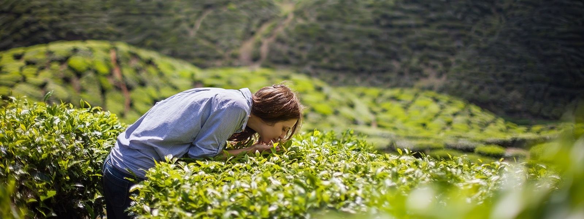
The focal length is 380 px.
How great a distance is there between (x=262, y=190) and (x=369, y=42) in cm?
1803

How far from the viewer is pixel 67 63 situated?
10.4 meters

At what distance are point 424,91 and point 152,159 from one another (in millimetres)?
15397

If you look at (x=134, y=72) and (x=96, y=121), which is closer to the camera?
(x=96, y=121)

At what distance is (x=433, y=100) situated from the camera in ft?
49.4

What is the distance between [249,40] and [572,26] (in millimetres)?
15315

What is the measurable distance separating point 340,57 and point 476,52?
644 cm

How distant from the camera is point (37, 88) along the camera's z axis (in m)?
9.43

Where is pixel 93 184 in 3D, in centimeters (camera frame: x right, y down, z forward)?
(-139, 53, 266)

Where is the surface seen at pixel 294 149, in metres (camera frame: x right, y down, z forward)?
(0.01, 0.25, 2.34)

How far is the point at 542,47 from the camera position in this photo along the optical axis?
17.4 metres

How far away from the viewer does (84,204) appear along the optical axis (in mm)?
2547

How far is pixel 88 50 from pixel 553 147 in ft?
39.6

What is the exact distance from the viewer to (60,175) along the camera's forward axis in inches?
94.8

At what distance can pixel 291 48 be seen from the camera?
1830 cm

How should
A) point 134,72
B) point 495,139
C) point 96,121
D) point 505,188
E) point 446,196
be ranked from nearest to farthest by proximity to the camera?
1. point 505,188
2. point 446,196
3. point 96,121
4. point 495,139
5. point 134,72

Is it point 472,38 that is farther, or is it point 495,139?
point 472,38

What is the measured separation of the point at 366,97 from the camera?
1541 cm

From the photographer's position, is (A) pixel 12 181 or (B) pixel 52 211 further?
(B) pixel 52 211

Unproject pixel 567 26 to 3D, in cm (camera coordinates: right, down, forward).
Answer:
(1286, -386, 1773)

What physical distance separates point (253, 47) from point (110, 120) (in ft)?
51.6

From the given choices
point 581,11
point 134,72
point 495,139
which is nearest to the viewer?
point 495,139

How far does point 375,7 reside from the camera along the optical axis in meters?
20.5
